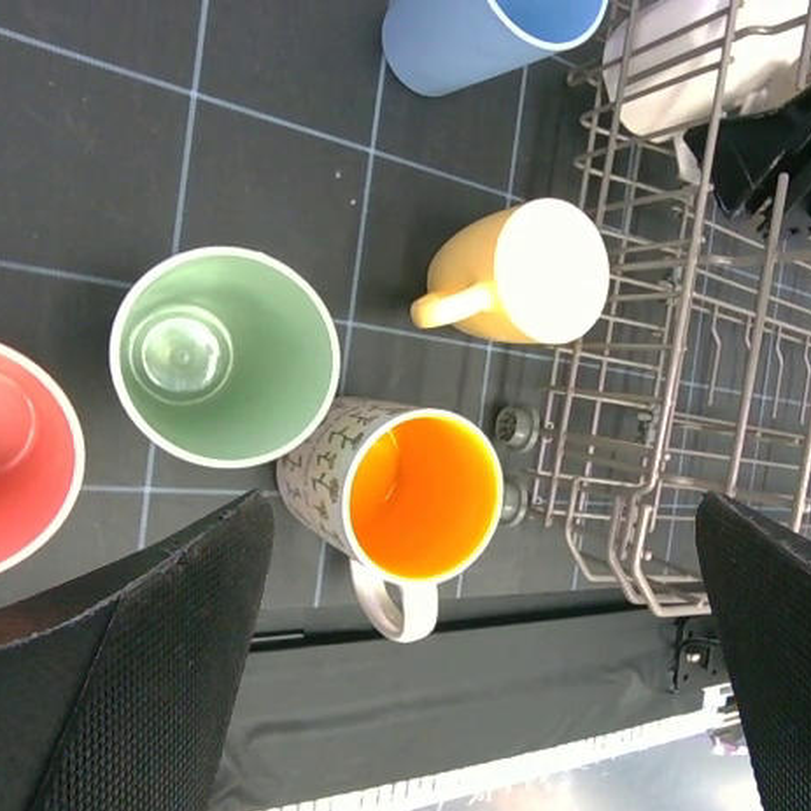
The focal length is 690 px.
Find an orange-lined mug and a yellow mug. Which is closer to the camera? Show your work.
Orange-lined mug: pixel (394, 482), depth ≈ 43.7 cm
Yellow mug: pixel (522, 279), depth ≈ 37.2 cm
Comparison: 37.2 < 43.7
Closer: yellow mug
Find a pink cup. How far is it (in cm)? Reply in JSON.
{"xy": [9, 428], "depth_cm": 33.6}
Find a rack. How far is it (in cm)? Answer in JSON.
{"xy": [717, 324], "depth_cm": 61.3}
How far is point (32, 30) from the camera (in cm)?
32.8
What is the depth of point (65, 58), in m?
0.336
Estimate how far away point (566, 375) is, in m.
0.525
